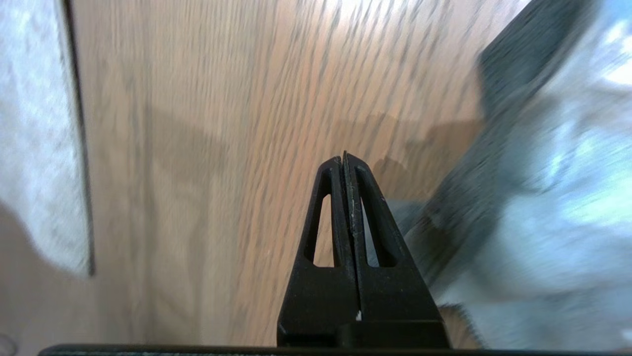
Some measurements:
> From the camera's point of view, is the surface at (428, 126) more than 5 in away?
yes
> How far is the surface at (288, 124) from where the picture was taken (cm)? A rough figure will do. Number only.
24
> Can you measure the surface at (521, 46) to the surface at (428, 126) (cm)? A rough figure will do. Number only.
6
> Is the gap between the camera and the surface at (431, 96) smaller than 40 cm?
yes
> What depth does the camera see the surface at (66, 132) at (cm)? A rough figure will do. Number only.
40
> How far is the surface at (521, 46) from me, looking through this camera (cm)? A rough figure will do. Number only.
14
